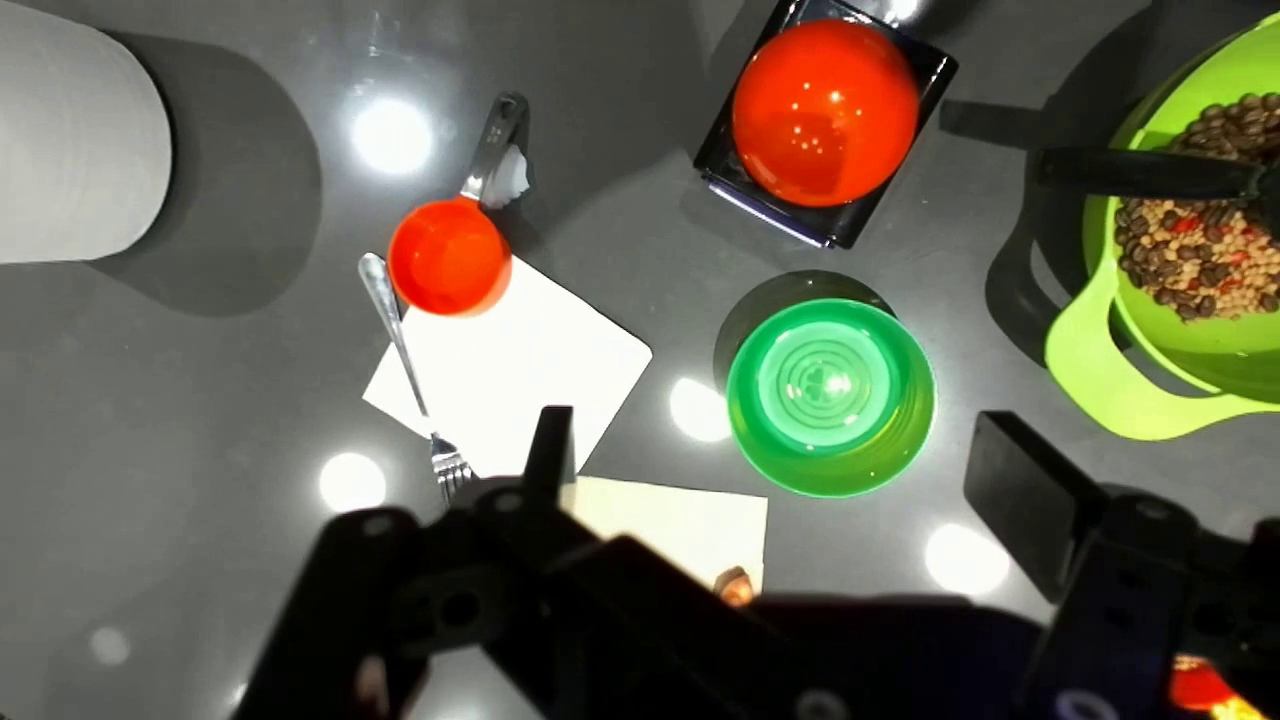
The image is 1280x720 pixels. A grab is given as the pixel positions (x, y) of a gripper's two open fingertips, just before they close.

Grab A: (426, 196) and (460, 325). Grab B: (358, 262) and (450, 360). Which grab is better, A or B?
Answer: A

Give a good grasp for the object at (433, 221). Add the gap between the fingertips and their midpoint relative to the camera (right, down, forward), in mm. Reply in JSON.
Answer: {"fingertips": [[444, 194], [506, 313]], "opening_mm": 89, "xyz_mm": [-111, -71, 492]}

